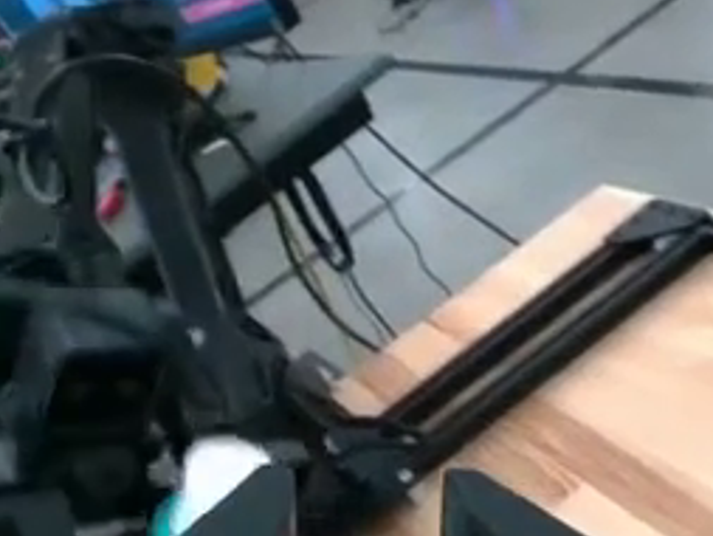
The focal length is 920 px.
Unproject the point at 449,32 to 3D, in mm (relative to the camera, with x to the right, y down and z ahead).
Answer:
(433, -1119, 4559)

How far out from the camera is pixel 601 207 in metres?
0.881

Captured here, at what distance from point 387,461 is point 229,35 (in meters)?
0.478

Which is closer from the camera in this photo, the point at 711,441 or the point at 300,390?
the point at 711,441

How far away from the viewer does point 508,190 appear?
2988 millimetres

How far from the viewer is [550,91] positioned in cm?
346.0

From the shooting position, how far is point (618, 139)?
2.945 meters

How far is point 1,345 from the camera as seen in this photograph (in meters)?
0.367

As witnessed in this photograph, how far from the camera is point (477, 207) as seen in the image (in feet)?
9.790

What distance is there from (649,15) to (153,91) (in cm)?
334.8

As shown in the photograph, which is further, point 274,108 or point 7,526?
point 274,108

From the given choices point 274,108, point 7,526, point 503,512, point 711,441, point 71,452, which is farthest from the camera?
point 274,108

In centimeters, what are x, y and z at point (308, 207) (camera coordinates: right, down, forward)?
(-8.5, -10.1, 158.1)

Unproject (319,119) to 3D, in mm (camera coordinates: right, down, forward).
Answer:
(-45, -167, 1067)

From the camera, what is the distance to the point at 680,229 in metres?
0.766

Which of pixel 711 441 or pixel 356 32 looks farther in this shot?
pixel 356 32

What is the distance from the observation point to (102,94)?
58.1 cm

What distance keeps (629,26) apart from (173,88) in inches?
129.98

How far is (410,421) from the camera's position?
72.8 cm

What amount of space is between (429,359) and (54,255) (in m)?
0.450

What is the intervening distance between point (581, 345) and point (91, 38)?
42.6 centimetres

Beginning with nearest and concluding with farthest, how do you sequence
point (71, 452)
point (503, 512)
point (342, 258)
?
point (503, 512) → point (71, 452) → point (342, 258)

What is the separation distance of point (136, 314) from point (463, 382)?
450 millimetres
